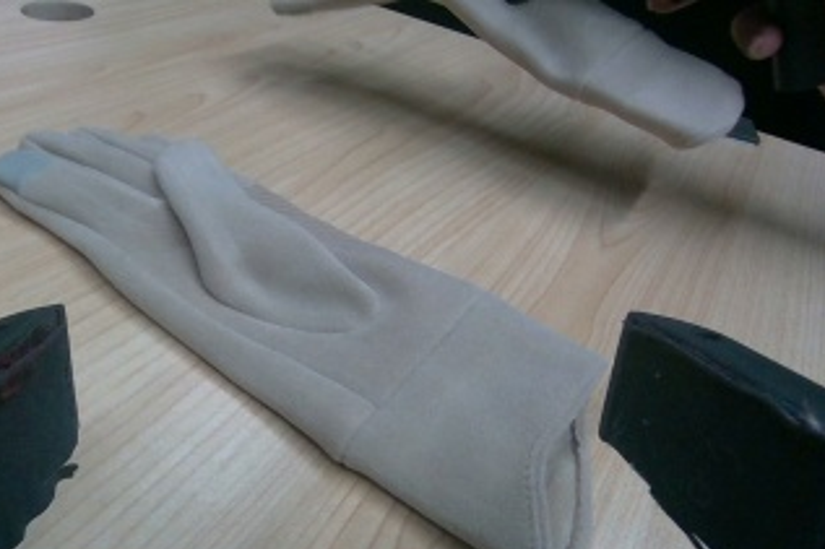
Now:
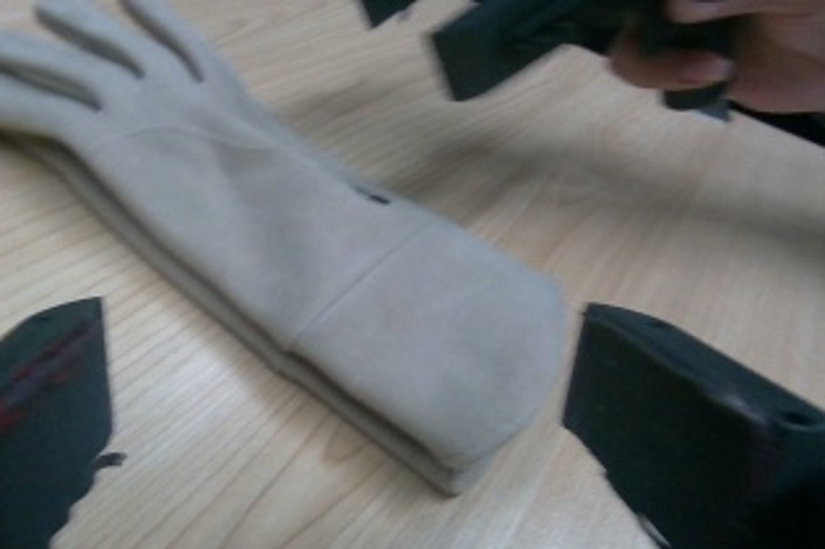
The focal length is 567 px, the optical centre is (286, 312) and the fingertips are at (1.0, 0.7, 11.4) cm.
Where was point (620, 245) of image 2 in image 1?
[671, 288]
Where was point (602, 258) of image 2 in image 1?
[654, 303]
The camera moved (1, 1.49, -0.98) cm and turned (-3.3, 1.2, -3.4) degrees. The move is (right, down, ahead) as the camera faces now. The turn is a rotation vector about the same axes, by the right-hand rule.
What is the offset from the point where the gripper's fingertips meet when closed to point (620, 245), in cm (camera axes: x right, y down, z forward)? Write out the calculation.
Match in image 1: (671, 288)
Lens distortion: small
Without the rotation = (671, 288) rotated by (3.3, -1.2, 3.4) degrees = (657, 278)
Parallax in x = 657 - 620 = 37 px
Pixels from centre = 657 - 286 = 371 px
Depth = (focal length · move right - pixels from centre · move ahead) / parallax = (567 · 1 - 371 · (-0.98)) / 37 = (567 - (-363.58)) / 37 = 930.58 / 37 = 25.2 cm
Right of the camera ≈ 15.0 cm
Down from the camera ≈ -3.0 cm
Offset = (right, down, depth) - fingertips = (15.0, -3.0, 25.2) - (1.0, 0.7, 11.4) = (14.0, -3.7, 13.8) cm
Between the fingers? no
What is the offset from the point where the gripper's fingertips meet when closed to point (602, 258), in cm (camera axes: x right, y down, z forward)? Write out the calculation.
Match in image 1: (654, 303)
Lens distortion: small
Without the rotation = (654, 303) rotated by (3.3, -1.2, 3.4) degrees = (639, 292)
Parallax in x = 639 - 602 = 37 px
Pixels from centre = 639 - 286 = 353 px
Depth = (focal length · move right - pixels from centre · move ahead) / parallax = (567 · 1 - 353 · (-0.98)) / 37 = (567 - (-345.94)) / 37 = 912.94 / 37 = 24.7 cm
Right of the camera = (x - centre x) · depth / focal length = (602 - 286) · 24.7 / 567 = 13.8 cm
Down from the camera = (y - centre y) · depth / focal length = (258 - 312) · 24.7 / 567 = -2.4 cm
Offset = (right, down, depth) - fingertips = (13.8, -2.4, 24.7) - (1.0, 0.7, 11.4) = (12.8, -3.1, 13.3) cm
Between the fingers? no
